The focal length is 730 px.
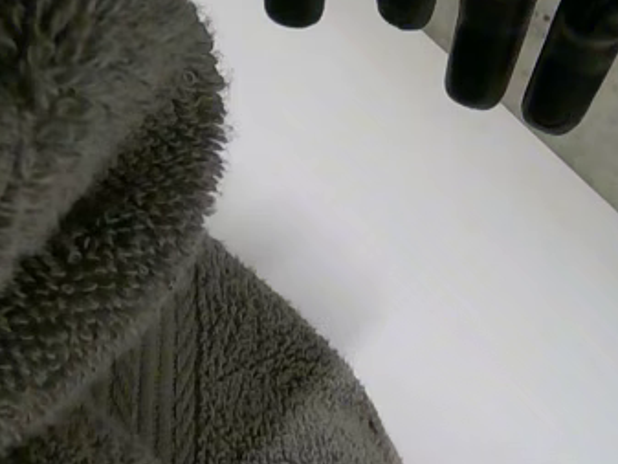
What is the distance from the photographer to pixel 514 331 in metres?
0.406

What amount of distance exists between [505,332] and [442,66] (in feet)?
1.053

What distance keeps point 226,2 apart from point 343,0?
0.518 feet

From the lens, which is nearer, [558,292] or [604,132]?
[558,292]

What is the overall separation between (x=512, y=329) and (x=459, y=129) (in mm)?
215

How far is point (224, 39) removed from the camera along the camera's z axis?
45.7cm

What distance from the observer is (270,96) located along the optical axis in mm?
438

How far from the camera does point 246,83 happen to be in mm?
433

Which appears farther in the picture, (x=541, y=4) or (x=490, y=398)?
(x=541, y=4)

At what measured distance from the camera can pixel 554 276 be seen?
491 millimetres

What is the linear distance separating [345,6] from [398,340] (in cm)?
36.1

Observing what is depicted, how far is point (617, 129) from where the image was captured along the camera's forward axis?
0.653m

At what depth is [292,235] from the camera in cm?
35.5

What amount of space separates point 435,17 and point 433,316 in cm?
39.3

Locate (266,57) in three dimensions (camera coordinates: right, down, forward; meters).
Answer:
(-0.027, -0.111, 0.469)

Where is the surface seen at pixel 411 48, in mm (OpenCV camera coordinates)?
(87, -157, 638)

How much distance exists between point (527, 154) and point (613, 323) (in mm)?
189

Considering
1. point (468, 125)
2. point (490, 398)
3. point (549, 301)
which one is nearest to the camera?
point (490, 398)

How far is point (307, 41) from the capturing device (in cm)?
52.2

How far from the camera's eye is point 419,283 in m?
0.389

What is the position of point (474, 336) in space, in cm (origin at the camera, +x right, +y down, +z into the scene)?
(8.5, 5.5, 37.9)

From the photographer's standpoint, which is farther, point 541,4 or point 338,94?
point 541,4

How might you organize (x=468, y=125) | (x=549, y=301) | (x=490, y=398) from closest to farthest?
(x=490, y=398), (x=549, y=301), (x=468, y=125)
